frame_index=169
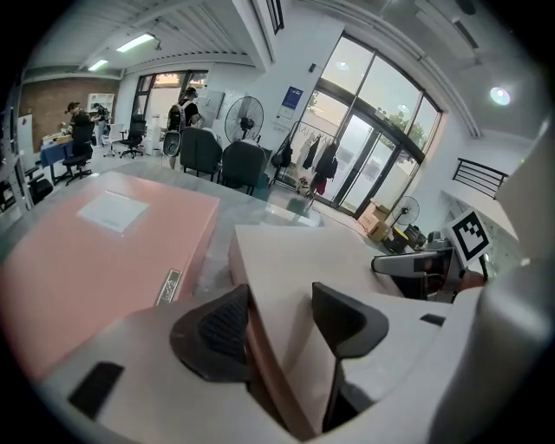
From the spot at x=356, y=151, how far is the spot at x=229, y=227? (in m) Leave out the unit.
3.52
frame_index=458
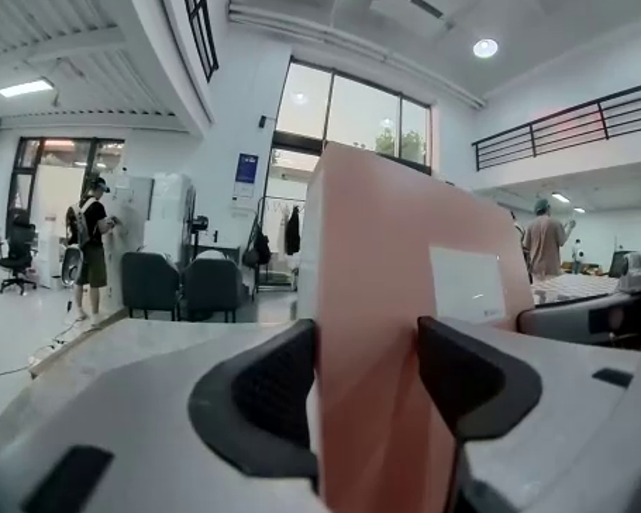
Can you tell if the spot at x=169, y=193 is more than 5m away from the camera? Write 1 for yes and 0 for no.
0
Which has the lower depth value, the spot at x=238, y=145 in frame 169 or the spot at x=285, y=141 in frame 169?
spot at x=238, y=145 in frame 169
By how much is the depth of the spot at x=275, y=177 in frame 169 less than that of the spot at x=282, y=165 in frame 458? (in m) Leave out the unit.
0.48
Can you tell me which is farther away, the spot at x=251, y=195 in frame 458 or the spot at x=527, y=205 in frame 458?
spot at x=527, y=205 in frame 458
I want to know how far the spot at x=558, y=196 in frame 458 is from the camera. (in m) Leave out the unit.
3.09
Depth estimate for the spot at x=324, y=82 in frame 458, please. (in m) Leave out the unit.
3.36
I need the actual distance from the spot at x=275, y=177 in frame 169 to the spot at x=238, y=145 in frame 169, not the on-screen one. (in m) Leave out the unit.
1.97
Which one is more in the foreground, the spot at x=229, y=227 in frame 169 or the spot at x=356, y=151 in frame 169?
spot at x=229, y=227 in frame 169
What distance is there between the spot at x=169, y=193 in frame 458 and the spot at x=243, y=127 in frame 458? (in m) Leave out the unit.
1.47
